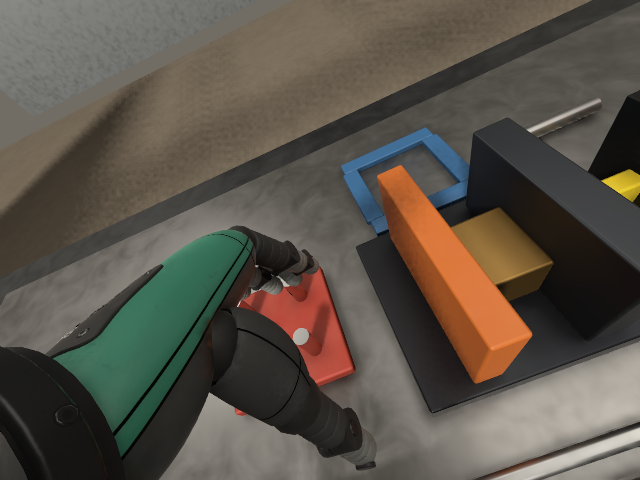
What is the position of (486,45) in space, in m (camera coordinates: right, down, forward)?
(1.164, -1.360, 2.046)

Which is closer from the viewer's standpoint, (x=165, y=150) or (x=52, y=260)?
(x=52, y=260)

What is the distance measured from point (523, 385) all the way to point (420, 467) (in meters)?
0.14

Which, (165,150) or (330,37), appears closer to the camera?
(165,150)

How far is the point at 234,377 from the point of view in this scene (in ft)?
0.29

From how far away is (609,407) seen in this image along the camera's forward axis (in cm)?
27.5

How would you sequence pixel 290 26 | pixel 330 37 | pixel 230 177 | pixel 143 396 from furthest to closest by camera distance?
pixel 290 26 → pixel 330 37 → pixel 230 177 → pixel 143 396

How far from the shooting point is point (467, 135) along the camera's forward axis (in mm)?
532

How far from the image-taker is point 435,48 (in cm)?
223.7

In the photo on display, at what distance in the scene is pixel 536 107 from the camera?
51.8 centimetres

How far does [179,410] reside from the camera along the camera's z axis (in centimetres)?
7.0

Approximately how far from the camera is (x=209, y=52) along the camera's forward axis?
4.05 metres

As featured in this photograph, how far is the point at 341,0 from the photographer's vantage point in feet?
11.65

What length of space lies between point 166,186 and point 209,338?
258.1cm

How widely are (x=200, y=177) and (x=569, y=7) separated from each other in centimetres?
285.1

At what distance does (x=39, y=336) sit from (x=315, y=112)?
2.11m

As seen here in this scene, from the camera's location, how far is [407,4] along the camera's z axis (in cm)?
286.8

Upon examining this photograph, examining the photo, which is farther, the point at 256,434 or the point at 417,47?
the point at 417,47

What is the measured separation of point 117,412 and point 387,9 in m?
3.80

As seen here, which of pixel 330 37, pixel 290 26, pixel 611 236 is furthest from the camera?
pixel 290 26

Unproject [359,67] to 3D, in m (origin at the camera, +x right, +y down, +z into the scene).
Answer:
(0.330, -1.442, 2.446)

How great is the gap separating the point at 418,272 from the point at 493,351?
13.0 centimetres

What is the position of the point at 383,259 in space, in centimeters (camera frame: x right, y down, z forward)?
(8.6, 2.6, 39.5)
